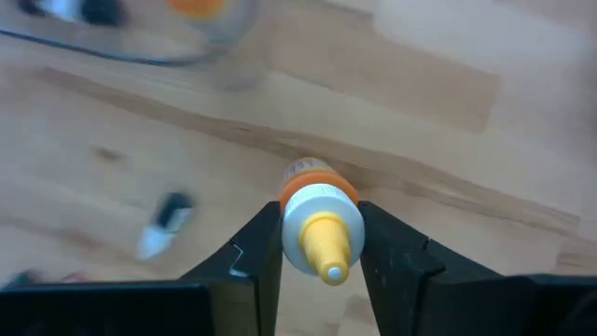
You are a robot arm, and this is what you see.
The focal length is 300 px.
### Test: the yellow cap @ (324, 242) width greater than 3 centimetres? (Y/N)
N.

